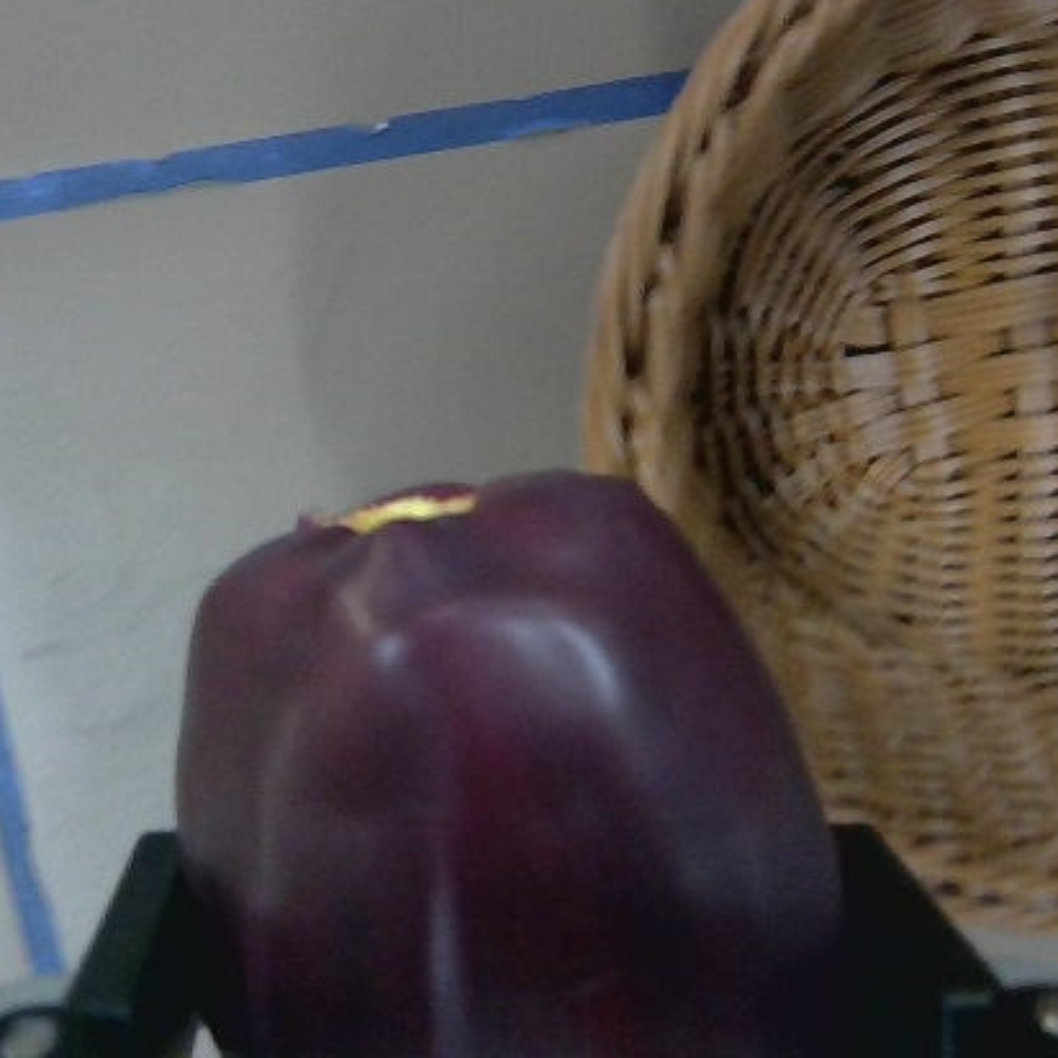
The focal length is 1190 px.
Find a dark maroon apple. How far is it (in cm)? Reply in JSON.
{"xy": [502, 815], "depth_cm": 10.9}
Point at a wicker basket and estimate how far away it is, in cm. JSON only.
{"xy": [912, 337], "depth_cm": 30.3}
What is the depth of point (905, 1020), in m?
0.12
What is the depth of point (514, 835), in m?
0.11
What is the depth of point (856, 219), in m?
0.30
